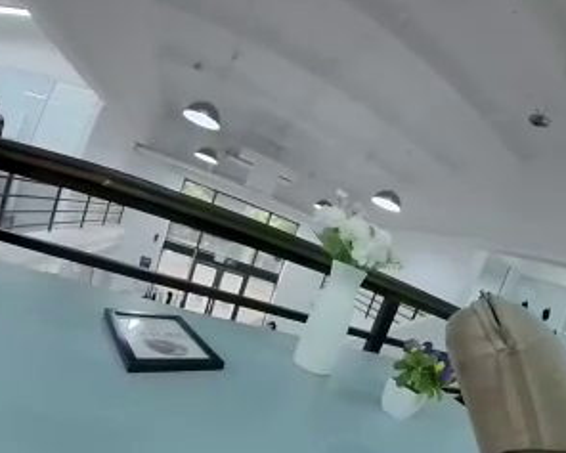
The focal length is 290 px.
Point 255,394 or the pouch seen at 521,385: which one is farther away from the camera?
point 255,394

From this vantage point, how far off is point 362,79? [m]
3.84

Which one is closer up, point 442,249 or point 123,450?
point 123,450

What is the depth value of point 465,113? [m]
3.37

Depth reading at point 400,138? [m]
4.47

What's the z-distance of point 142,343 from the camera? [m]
0.44

